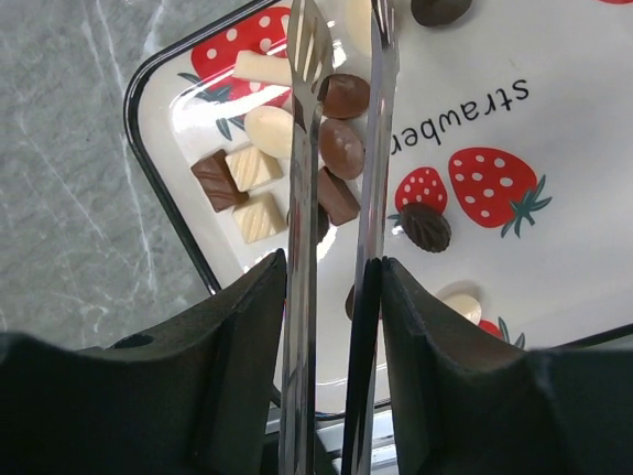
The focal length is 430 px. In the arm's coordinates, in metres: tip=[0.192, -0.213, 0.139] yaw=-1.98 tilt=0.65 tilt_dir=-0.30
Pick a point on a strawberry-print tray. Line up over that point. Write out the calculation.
Strawberry-print tray: at (548, 116)
Spot straight below the gripper: (358, 197)
Error right in the picture ≈ 0.109 m
Error up in the picture ≈ 0.050 m
Picture right, in the arm's axes = (cos(yaw), sin(yaw)) = (cos(-1.98), sin(-1.98)) = (-0.398, -0.917)
Picture up, in the arm's axes = (-sin(yaw), cos(yaw)) = (0.917, -0.398)
Move = error right × picture right + error up × picture up = 0.109 × (-0.398, -0.917) + 0.050 × (0.917, -0.398) = (0.002, -0.120) m
Goal = tip + move = (0.192, -0.213) + (0.002, -0.120) = (0.194, -0.333) m
Length of the move = √(0.002² + (-0.120)²) = 0.120 m
Already lined up (within 0.02 m)? 0.120 ≥ 0.02, so no
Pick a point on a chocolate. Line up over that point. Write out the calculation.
Chocolate: at (211, 171)
Spot straight below the gripper: (358, 197)
Error right in the picture ≈ -0.089 m
Error up in the picture ≈ 0.015 m
Picture right, in the arm's axes = (cos(yaw), sin(yaw)) = (cos(-1.98), sin(-1.98)) = (-0.398, -0.917)
Picture up, in the arm's axes = (-sin(yaw), cos(yaw)) = (0.917, -0.398)
Move = error right × picture right + error up × picture up = -0.089 × (-0.398, -0.917) + 0.015 × (0.917, -0.398) = (0.049, 0.076) m
Goal = tip + move = (0.192, -0.213) + (0.049, 0.076) = (0.241, -0.137) m
Length of the move = √(0.049² + 0.076²) = 0.090 m
Already lined up (within 0.02 m)? 0.090 ≥ 0.02, so no
